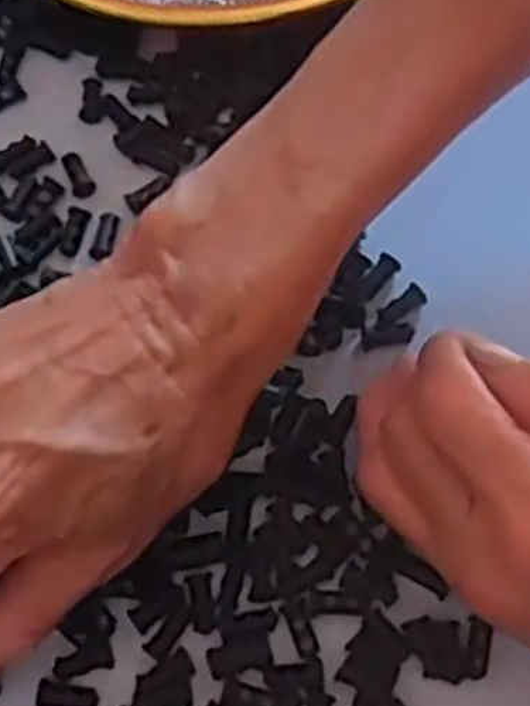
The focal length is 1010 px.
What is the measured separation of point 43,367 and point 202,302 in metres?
0.04

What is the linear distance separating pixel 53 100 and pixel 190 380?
0.519 feet

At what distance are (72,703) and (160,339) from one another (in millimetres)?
112

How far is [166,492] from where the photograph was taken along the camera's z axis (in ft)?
0.83

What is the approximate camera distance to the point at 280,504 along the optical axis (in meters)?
0.30

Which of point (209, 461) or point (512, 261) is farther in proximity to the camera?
point (512, 261)

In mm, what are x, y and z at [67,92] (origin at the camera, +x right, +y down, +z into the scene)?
(-71, -94, 358)

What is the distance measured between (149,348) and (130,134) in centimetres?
12.9

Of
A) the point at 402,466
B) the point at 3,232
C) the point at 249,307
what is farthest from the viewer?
the point at 3,232

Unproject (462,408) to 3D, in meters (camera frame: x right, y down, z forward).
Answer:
(0.050, 0.014, 0.255)

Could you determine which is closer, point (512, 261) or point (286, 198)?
point (286, 198)

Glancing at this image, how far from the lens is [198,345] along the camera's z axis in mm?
247

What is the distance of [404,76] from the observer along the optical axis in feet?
0.83

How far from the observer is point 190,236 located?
25.4 centimetres

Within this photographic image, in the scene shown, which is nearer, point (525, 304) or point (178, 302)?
point (178, 302)

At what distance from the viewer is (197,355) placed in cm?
24.7

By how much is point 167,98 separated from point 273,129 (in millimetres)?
107

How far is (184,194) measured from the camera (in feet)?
0.85

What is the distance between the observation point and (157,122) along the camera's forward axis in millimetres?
350

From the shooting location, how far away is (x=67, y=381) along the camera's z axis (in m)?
0.24

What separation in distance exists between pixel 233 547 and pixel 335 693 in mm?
49

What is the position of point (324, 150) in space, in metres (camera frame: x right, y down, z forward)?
(0.015, -0.051, 0.251)

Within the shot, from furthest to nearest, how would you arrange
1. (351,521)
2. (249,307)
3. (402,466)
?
(351,521) → (402,466) → (249,307)
